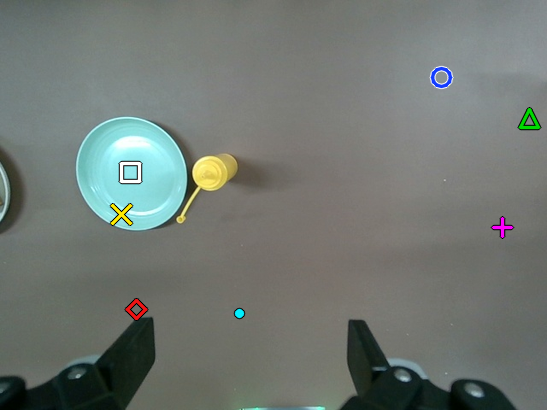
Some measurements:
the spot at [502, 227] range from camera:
59.1 centimetres
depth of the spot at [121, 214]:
60.4 centimetres
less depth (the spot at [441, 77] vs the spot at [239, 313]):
The spot at [441, 77]
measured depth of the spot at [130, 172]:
59.6 centimetres
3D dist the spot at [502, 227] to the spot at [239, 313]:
51.4 centimetres
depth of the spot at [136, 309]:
65.8 centimetres
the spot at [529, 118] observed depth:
55.2 centimetres
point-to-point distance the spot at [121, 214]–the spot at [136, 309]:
20.0 centimetres
